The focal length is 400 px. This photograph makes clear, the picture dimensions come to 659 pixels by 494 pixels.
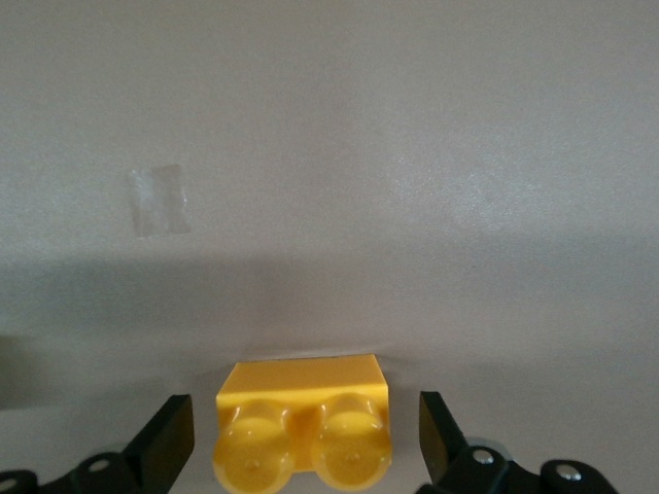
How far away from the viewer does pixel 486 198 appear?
18.1cm

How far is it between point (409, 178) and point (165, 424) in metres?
0.14

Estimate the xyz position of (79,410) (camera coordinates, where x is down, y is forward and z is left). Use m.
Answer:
(0.069, 0.172, 0.110)

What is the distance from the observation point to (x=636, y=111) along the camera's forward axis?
0.607 feet

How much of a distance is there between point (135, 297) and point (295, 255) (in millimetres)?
71

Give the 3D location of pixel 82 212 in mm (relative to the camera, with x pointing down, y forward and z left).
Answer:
(-17, 169, 107)

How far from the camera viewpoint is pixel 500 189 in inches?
7.15

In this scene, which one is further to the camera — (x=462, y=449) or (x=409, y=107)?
(x=409, y=107)

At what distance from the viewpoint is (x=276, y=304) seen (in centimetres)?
17.6

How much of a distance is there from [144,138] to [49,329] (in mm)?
92

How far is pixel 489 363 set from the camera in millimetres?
184

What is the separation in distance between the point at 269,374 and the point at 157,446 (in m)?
0.05

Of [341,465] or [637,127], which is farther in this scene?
[637,127]

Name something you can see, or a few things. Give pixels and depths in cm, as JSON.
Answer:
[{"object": "yellow block", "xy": [305, 424], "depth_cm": 14.3}]

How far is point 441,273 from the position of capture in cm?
18.1

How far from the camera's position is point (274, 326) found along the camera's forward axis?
0.18m

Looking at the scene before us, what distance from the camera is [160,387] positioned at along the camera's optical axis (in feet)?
0.57

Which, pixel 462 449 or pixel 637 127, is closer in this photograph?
pixel 462 449
